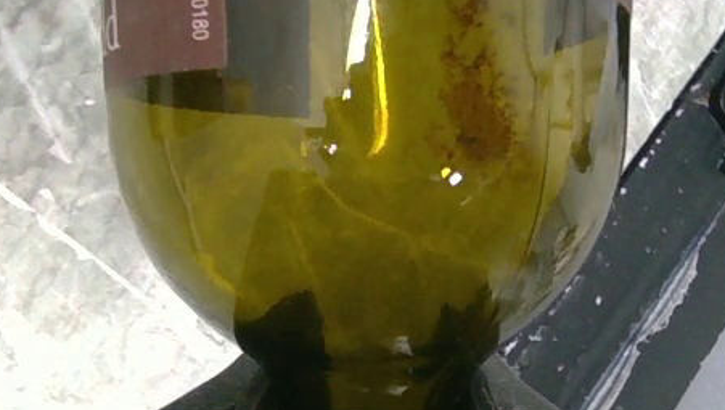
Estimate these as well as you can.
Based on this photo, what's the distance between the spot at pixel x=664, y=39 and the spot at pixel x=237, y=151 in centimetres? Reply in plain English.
A straight line from the spot at pixel x=664, y=39 to the spot at pixel x=237, y=151 would be 35.2cm long.
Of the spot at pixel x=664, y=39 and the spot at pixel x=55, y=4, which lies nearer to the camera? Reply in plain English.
From the camera's viewpoint, the closer of the spot at pixel x=664, y=39 and the spot at pixel x=55, y=4 is the spot at pixel x=55, y=4.
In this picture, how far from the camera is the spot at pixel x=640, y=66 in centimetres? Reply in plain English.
From the lens, the spot at pixel x=640, y=66 is about 36.4cm away.
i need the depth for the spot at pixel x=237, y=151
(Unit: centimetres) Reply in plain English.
The spot at pixel x=237, y=151 sits 7.8cm from the camera.
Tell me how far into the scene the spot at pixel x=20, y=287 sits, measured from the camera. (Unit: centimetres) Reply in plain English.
In this image, the depth of the spot at pixel x=20, y=287 is roughly 25.5cm.
